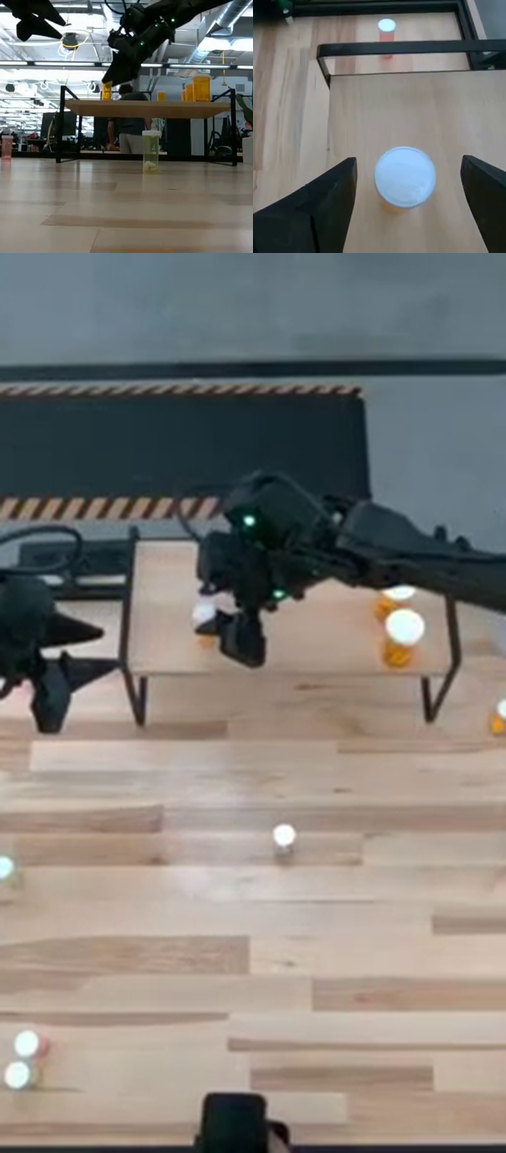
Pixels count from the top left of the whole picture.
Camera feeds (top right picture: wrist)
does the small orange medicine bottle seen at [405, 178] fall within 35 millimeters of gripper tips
Yes.

